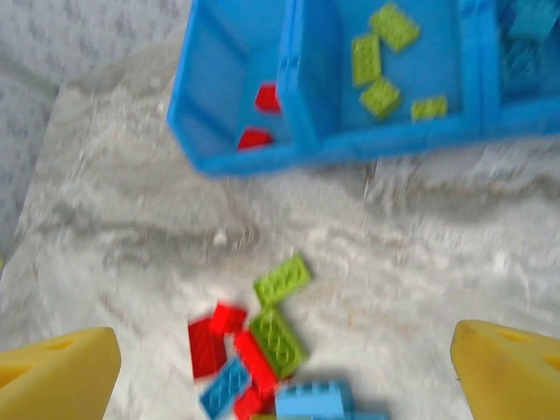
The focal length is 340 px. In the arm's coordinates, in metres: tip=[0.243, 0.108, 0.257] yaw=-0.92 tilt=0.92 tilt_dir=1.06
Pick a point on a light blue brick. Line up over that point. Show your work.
Light blue brick: at (232, 381)
Spot straight below the gripper: (416, 341)
Error right in the image ≈ -0.179 m
Error up in the image ≈ -0.034 m
Image right, in the arm's axes = (cos(yaw), sin(yaw)) = (cos(-0.92), sin(-0.92)) = (0.606, -0.796)
Image up, in the arm's axes = (-sin(yaw), cos(yaw)) = (0.796, 0.606)
Move = error right × image right + error up × image up = -0.179 × (0.606, -0.796) + (-0.034) × (0.796, 0.606) = (-0.136, 0.122) m
Target = tip + move = (0.243, 0.108) + (-0.136, 0.122) = (0.107, 0.230) m
Length of the move = √((-0.136)² + 0.122²) = 0.183 m
Lined up already (within 0.02 m)? 0.183 ≥ 0.02, so no
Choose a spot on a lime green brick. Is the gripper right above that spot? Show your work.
Lime green brick: at (290, 276)
Spot straight below the gripper: (416, 341)
Error right in the image ≈ -0.116 m
Error up in the image ≈ 0.068 m
Image right, in the arm's axes = (cos(yaw), sin(yaw)) = (cos(-0.92), sin(-0.92)) = (0.606, -0.796)
Image up, in the arm's axes = (-sin(yaw), cos(yaw)) = (0.796, 0.606)
Move = error right × image right + error up × image up = -0.116 × (0.606, -0.796) + 0.068 × (0.796, 0.606) = (-0.016, 0.134) m
Target = tip + move = (0.243, 0.108) + (-0.016, 0.134) = (0.227, 0.242) m
Length of the move = √((-0.016)² + 0.134²) = 0.135 m
Lined up (within 0.02 m)? 0.135 ≥ 0.02, so no
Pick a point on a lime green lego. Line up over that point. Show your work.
Lime green lego: at (395, 28)
Spot straight below the gripper: (416, 341)
Error right in the image ≈ 0.033 m, after correcting for the viewing angle (in raw pixels, the point is left of the landing spot)
Error up in the image ≈ 0.337 m
Image right, in the arm's axes = (cos(yaw), sin(yaw)) = (cos(-0.92), sin(-0.92)) = (0.606, -0.796)
Image up, in the arm's axes = (-sin(yaw), cos(yaw)) = (0.796, 0.606)
Move = error right × image right + error up × image up = 0.033 × (0.606, -0.796) + 0.337 × (0.796, 0.606) = (0.288, 0.178) m
Target = tip + move = (0.243, 0.108) + (0.288, 0.178) = (0.531, 0.286) m
Length of the move = √(0.288² + 0.178²) = 0.339 m
Lined up already (within 0.02 m)? 0.339 ≥ 0.02, so no
